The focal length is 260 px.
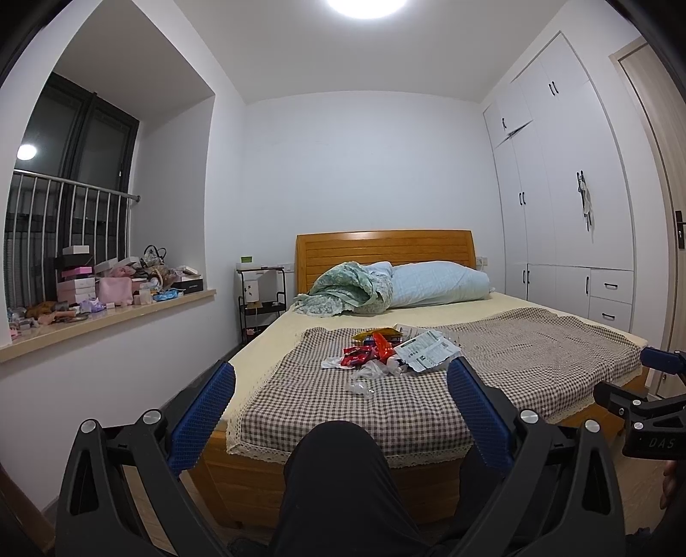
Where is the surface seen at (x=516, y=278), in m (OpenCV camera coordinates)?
(1.830, -0.107, 2.276)

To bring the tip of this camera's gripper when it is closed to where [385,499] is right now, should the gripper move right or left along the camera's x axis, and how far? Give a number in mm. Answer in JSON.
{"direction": "right", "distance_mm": 60}

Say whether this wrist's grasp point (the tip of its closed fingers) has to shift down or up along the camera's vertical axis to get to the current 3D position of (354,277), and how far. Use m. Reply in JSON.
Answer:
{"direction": "up", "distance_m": 0.105}

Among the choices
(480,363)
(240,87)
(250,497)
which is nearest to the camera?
(250,497)

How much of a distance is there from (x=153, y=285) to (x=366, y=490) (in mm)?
1609

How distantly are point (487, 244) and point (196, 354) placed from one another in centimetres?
285.4

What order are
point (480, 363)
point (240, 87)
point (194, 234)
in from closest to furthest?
point (480, 363) < point (194, 234) < point (240, 87)

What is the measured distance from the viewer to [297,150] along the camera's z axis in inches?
94.22

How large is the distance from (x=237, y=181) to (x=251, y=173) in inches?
8.61

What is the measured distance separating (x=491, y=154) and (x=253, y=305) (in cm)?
300.1

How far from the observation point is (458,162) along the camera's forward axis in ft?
7.876

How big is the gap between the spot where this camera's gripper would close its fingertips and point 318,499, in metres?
0.256

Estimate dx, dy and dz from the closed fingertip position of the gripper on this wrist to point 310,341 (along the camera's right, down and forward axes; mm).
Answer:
(-110, 167, 869)

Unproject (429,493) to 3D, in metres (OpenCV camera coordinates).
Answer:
(0.221, 0.499, 0.472)

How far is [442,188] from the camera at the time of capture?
7.988 ft

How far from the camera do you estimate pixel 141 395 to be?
0.975 m

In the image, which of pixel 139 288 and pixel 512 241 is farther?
pixel 512 241

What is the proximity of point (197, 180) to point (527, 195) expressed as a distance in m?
2.876

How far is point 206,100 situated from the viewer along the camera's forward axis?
163.7 centimetres

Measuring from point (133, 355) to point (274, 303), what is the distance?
1.477 meters

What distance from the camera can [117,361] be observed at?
861 mm

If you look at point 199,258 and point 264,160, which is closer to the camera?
point 199,258

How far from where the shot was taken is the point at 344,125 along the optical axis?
2.379 metres

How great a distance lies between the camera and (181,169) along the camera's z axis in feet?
5.539

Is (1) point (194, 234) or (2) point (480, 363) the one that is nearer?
(2) point (480, 363)

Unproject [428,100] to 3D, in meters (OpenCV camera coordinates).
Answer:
(1.033, -2.158, 2.338)

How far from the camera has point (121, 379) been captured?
86.9 cm
